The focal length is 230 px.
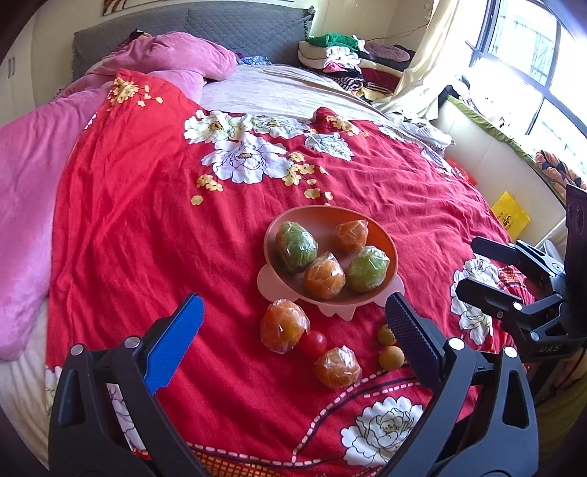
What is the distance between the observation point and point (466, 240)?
1.121ft

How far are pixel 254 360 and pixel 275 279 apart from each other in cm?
8.1

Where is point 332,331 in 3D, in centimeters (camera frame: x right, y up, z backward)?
(3.9, -9.4, -20.3)

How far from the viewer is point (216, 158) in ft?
1.09

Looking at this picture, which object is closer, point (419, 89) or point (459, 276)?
point (459, 276)

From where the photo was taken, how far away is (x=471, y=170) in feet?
4.28

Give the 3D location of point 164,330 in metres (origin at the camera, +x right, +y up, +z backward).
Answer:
(-0.051, -0.038, -0.074)

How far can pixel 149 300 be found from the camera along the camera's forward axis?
179 mm

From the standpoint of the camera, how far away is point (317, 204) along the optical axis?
0.31 m

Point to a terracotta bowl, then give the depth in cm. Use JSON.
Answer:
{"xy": [388, 239], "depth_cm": 26.3}

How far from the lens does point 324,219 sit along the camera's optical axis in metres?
0.28

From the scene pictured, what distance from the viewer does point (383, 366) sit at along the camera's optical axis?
18.1 centimetres

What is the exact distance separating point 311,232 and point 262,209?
0.07 metres

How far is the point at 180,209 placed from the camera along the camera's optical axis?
255 mm

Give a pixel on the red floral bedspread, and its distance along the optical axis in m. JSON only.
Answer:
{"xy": [146, 220], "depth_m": 0.239}

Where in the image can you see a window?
[532, 48]

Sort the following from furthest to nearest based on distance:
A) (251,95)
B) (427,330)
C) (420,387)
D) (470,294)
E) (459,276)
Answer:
1. (251,95)
2. (459,276)
3. (420,387)
4. (470,294)
5. (427,330)

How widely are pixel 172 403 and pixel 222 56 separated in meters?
1.06

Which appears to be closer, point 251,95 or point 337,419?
point 337,419

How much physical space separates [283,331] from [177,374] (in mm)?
97

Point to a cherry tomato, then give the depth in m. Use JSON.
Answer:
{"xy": [314, 342], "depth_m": 0.178}
